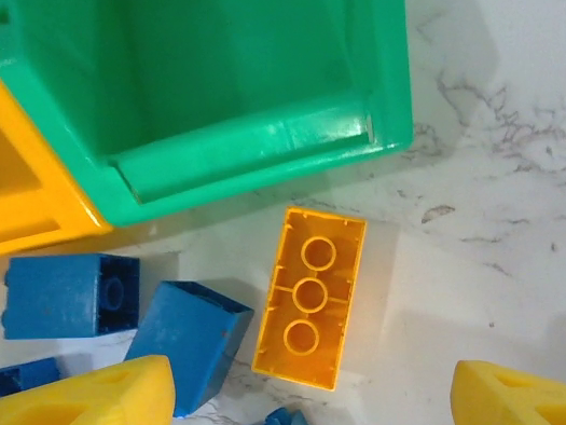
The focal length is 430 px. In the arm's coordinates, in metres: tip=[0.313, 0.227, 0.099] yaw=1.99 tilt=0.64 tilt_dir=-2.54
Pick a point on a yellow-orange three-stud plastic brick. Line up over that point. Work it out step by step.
Yellow-orange three-stud plastic brick: at (309, 297)
Spot straight below the gripper: (336, 351)
Error right in the picture ≈ -0.011 m
Error up in the picture ≈ 0.020 m
Picture right, in the arm's axes = (cos(yaw), sin(yaw)) = (cos(1.99), sin(1.99)) = (-0.407, 0.913)
Picture up, in the arm's axes = (-sin(yaw), cos(yaw)) = (-0.913, -0.407)
Move = error right * picture right + error up * picture up = -0.011 * (-0.407, 0.913) + 0.020 * (-0.913, -0.407) = (-0.014, -0.018) m
Target = tip + move = (0.313, 0.227) + (-0.014, -0.018) = (0.299, 0.209) m
Distance to move = sqrt((-0.014)^2 + (-0.018)^2) = 0.023 m
Lined up before the move (within 0.02 m)? 0.023 >= 0.02, so no
